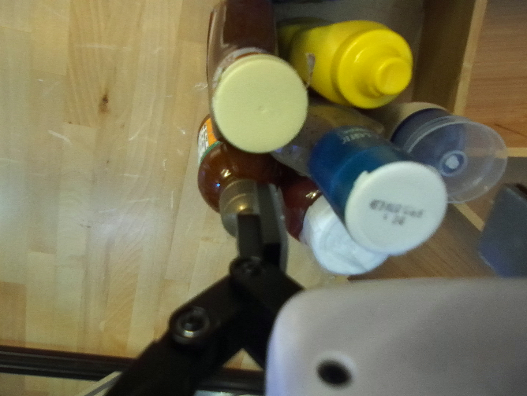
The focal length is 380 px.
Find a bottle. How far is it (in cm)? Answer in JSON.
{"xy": [357, 54], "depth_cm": 19.9}
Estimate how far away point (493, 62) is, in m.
0.33
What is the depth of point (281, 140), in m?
0.15
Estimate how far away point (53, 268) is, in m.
0.40
